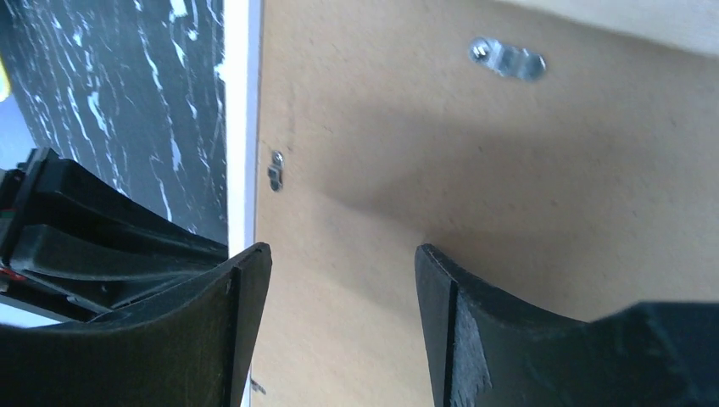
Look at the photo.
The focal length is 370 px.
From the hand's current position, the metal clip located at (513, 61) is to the right.
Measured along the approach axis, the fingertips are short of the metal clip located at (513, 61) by 20mm.
